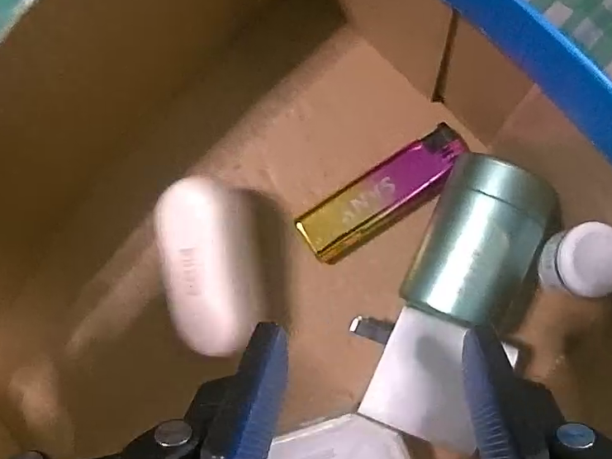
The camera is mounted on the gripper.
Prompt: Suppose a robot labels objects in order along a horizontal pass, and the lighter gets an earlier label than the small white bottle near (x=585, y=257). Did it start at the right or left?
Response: Left

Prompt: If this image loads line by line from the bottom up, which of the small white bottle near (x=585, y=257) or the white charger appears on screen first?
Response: The white charger

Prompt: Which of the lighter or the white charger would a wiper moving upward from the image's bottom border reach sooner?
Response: The white charger

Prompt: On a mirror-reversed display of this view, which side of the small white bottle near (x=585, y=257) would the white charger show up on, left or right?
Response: Right

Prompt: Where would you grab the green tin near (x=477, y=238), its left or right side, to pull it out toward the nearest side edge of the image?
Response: Right

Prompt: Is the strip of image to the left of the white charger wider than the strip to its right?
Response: Yes

